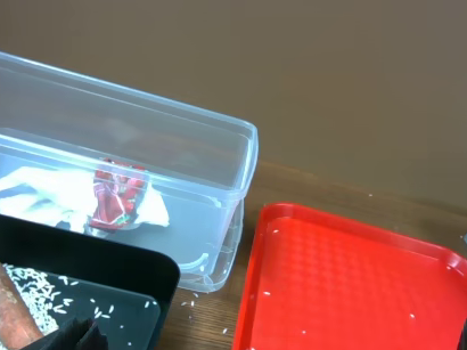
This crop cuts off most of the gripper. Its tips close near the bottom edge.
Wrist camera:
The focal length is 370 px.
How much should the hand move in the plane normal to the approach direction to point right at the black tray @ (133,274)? left: 12.1 centimetres, down: 11.0 centimetres
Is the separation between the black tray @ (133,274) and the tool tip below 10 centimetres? no
